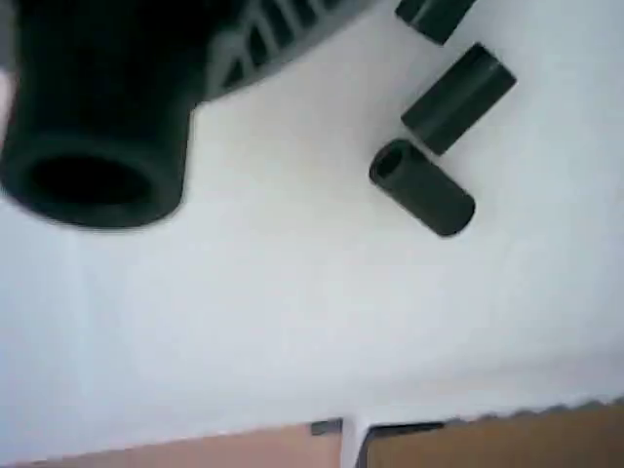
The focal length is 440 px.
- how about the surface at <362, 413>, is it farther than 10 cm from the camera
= Yes
